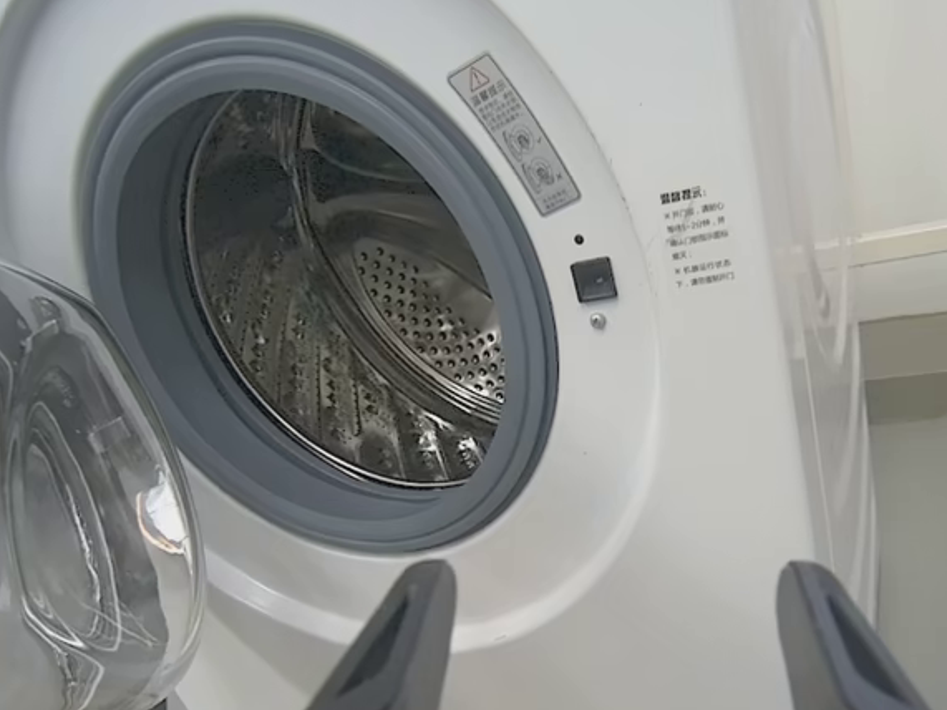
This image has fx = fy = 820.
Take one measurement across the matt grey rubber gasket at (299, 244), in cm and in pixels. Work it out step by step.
True size: about 32.8 cm
Endpoints: (181, 36), (464, 535)
Size in the image = sqrt((464 - 181)^2 + (535 - 36)^2) = 574 px
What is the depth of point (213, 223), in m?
0.616
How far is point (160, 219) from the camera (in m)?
0.540
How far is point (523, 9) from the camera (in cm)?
35.8
